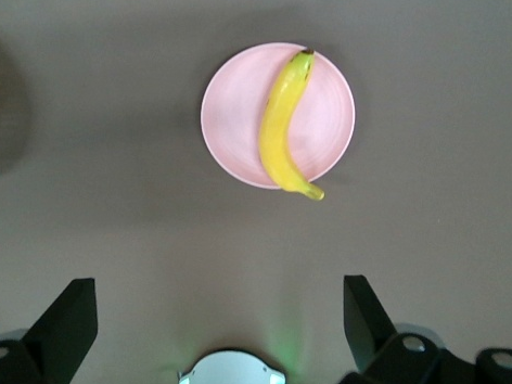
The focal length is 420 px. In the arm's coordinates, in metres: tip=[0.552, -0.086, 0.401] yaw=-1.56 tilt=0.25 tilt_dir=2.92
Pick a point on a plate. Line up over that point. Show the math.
Plate: pixel (237, 93)
Going straight down, the gripper lands at: (253, 67)
Gap right in the image ≈ -0.022 m
Gap up in the image ≈ -0.035 m
Image right, in the arm's axes = (cos(yaw), sin(yaw)) = (cos(-1.56), sin(-1.56)) = (0.011, -1.000)
Image up, in the arm's axes = (-sin(yaw), cos(yaw)) = (1.000, 0.011)
Move = gap right * image right + gap up * image up = -0.022 * (0.011, -1.000) + (-0.035) * (1.000, 0.011) = (-0.035, 0.022) m
New position = tip + move = (0.552, -0.086) + (-0.035, 0.022) = (0.517, -0.064) m
Distance to move = sqrt((-0.035)^2 + 0.022^2) = 0.041 m
Lined up already (within 0.02 m)? 0.041 >= 0.02, so no
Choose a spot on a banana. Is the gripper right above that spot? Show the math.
Banana: pixel (286, 91)
Going straight down, the gripper lands at: (253, 67)
Gap right in the image ≈ 0.041 m
Gap up in the image ≈ -0.023 m
Image right, in the arm's axes = (cos(yaw), sin(yaw)) = (cos(-1.56), sin(-1.56)) = (0.011, -1.000)
Image up, in the arm's axes = (-sin(yaw), cos(yaw)) = (1.000, 0.011)
Move = gap right * image right + gap up * image up = 0.041 * (0.011, -1.000) + (-0.023) * (1.000, 0.011) = (-0.023, -0.041) m
New position = tip + move = (0.552, -0.086) + (-0.023, -0.041) = (0.529, -0.127) m
Distance to move = sqrt((-0.023)^2 + (-0.041)^2) = 0.047 m
Lined up (within 0.02 m)? 0.047 >= 0.02, so no
